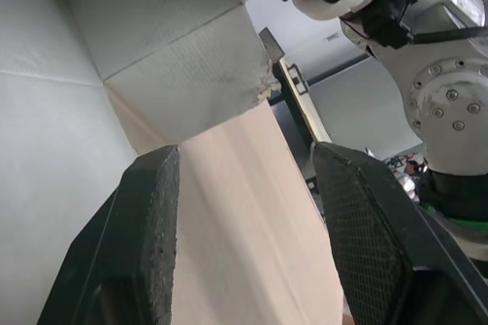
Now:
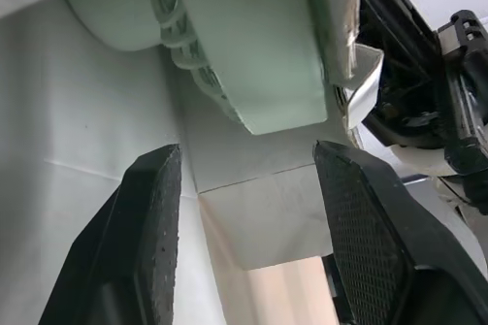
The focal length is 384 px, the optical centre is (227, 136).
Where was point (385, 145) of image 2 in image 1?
out of view
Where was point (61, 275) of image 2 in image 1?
on the gripper
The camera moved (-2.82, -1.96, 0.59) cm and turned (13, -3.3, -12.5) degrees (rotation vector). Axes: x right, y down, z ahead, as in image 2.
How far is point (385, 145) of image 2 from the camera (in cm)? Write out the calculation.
Same point in image 1: out of view, so can't triangulate
Depth ~ 18.9 cm
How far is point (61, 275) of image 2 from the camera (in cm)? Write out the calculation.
Same point in image 1: it moves with the camera, so can't triangulate
Depth ~ 6.4 cm
